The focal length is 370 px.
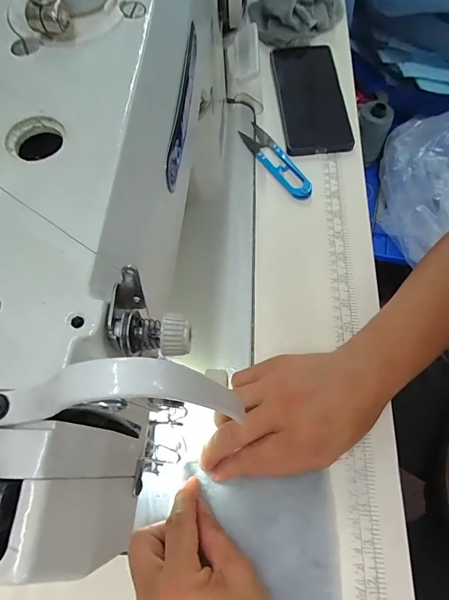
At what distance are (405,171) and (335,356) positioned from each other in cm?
49.4

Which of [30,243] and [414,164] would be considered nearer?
[30,243]

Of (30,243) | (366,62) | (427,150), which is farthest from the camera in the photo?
(366,62)

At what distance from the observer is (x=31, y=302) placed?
125 millimetres

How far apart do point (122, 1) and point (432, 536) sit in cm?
61.2

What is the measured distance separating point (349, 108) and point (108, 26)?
334 mm

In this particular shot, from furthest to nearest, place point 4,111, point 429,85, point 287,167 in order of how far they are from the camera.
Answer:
point 429,85, point 287,167, point 4,111

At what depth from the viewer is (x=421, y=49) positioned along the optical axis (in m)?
0.724

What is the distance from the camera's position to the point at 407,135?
660 mm

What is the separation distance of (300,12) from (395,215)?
1.118 ft

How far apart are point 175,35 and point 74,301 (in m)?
0.162

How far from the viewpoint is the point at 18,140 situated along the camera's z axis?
0.159 metres

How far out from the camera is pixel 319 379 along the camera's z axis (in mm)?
267

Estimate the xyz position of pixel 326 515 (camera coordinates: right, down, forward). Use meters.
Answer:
(0.076, 0.161, 0.260)

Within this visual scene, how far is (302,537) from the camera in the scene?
255mm

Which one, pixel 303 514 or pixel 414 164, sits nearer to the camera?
pixel 303 514

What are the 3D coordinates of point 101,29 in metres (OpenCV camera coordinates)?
(-0.053, -0.117, 0.180)

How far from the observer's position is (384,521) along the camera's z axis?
0.479 metres

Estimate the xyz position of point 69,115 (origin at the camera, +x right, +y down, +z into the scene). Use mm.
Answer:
(-60, -71, 159)

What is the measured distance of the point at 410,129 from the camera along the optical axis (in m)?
0.655

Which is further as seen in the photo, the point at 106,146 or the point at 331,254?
the point at 331,254

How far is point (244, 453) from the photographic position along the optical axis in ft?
0.867

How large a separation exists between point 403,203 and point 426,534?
1.685 ft
